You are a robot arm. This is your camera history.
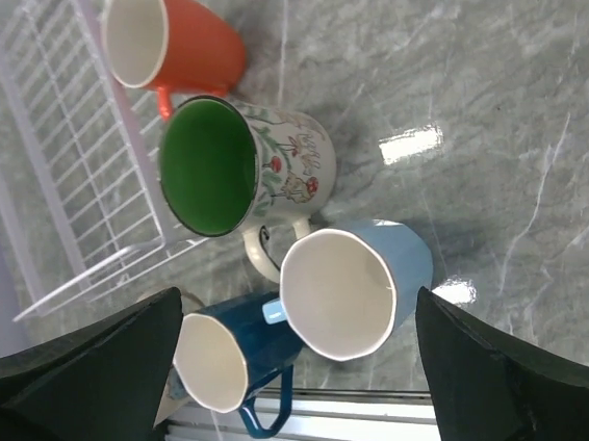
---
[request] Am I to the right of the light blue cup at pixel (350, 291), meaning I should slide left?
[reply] No
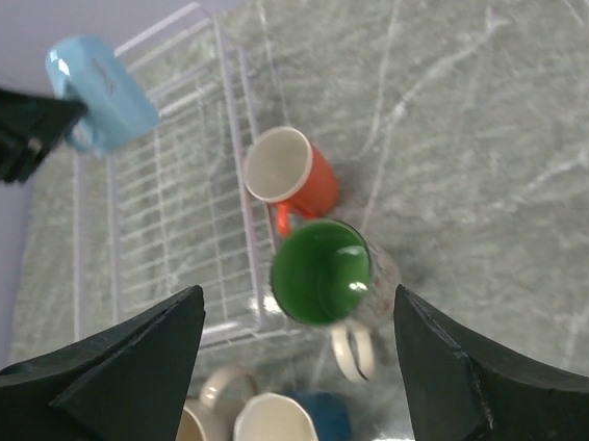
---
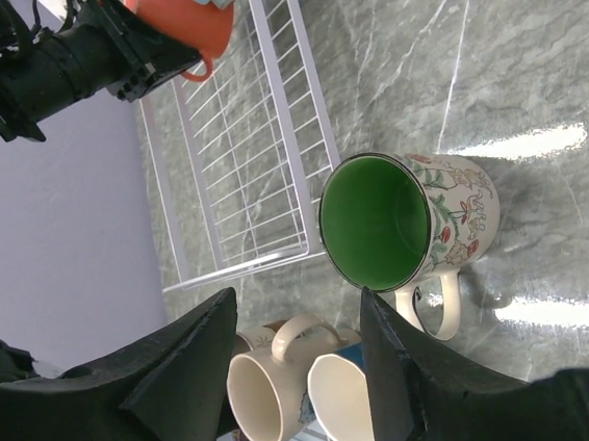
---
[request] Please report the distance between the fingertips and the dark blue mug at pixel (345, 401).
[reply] Around 0.237m
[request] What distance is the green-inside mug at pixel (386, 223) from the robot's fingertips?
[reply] Around 0.250m
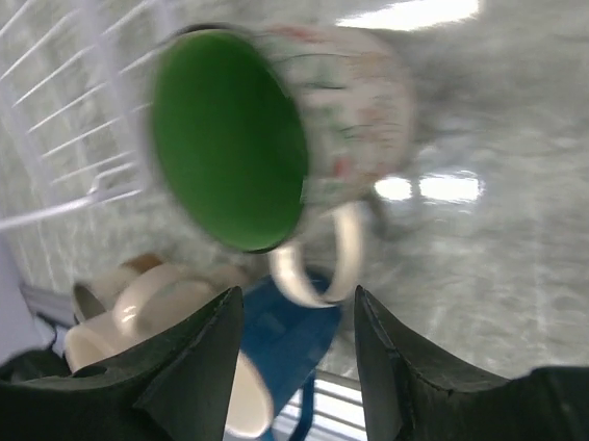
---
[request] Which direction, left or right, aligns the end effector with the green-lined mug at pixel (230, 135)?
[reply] Left
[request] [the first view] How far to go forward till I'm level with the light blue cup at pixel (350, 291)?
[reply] Around 0.086m
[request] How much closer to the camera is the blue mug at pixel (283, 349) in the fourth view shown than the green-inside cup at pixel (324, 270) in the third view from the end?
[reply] 0.219m
